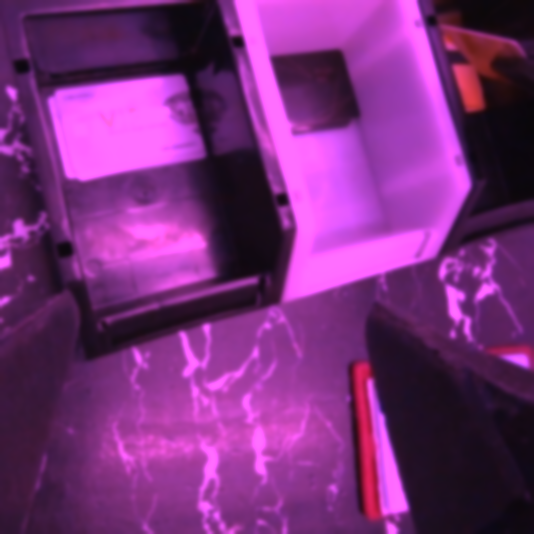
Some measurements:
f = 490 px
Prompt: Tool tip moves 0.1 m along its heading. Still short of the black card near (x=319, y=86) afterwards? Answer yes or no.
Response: yes

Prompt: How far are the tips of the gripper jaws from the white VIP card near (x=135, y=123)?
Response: 0.199 m

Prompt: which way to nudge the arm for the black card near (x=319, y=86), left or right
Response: right

